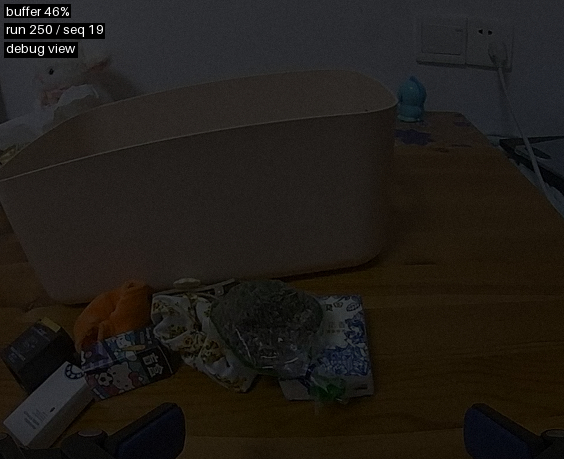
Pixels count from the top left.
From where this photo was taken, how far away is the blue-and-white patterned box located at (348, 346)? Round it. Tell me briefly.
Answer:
Looks like 22 cm.
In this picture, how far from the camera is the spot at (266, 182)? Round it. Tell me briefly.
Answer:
26 cm or so.
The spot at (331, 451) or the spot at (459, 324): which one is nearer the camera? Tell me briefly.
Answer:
The spot at (331, 451), it seems.
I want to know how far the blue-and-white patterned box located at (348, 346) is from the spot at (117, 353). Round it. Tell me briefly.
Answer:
I get 13 cm.
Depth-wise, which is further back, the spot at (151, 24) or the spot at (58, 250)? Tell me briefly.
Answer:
The more distant is the spot at (151, 24).
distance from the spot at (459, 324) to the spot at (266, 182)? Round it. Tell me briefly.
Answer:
About 15 cm.
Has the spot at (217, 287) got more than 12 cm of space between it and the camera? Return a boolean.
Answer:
true
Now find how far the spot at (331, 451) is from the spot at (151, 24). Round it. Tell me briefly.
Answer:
Best guess: 72 cm.
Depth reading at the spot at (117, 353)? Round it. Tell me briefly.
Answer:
Maybe 23 cm.
